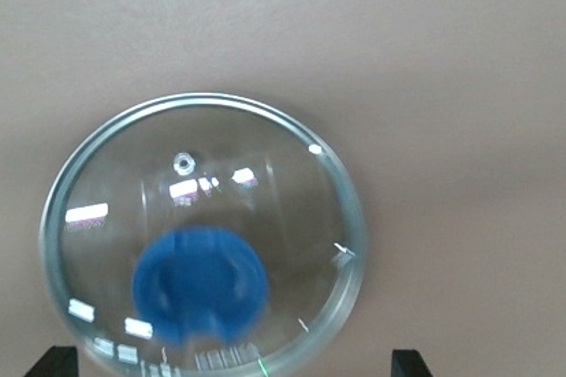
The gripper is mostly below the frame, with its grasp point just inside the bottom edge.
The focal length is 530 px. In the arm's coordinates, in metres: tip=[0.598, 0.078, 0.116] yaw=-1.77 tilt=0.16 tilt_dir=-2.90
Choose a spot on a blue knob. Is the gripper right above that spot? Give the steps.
Blue knob: pixel (198, 283)
Spot straight below the gripper: (236, 262)
Gap right in the image ≈ -0.017 m
Gap up in the image ≈ -0.008 m
Image right, in the arm's axes = (cos(yaw), sin(yaw)) = (cos(-1.77), sin(-1.77)) = (-0.198, -0.980)
Image up, in the arm's axes = (-sin(yaw), cos(yaw)) = (0.980, -0.198)
Move = gap right × image right + gap up × image up = -0.017 × (-0.198, -0.980) + (-0.008) × (0.980, -0.198) = (-0.004, 0.018) m
New position = tip + move = (0.598, 0.078) + (-0.004, 0.018) = (0.594, 0.096) m
Length of the move = √((-0.004)² + 0.018²) = 0.018 m
Lined up (within 0.02 m)? 0.018 < 0.02, so yes
